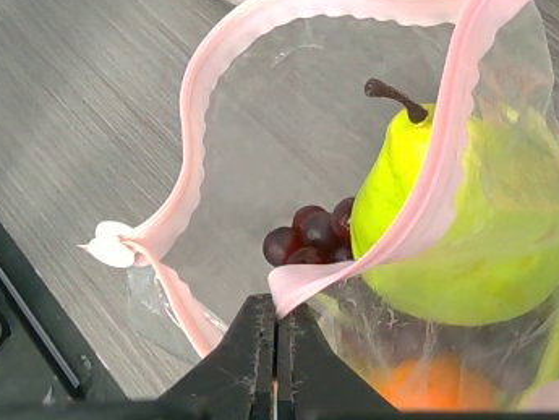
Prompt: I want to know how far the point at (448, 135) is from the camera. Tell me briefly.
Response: The point at (448, 135) is at a depth of 5.4 inches.

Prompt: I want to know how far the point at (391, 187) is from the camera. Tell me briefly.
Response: The point at (391, 187) is at a depth of 7.3 inches.

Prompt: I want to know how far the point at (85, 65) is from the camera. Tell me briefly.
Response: The point at (85, 65) is at a depth of 22.3 inches.

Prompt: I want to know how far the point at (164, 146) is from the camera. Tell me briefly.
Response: The point at (164, 146) is at a depth of 20.3 inches.

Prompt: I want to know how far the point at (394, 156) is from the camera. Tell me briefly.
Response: The point at (394, 156) is at a depth of 7.2 inches.

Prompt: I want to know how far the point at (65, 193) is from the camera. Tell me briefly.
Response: The point at (65, 193) is at a depth of 21.7 inches.

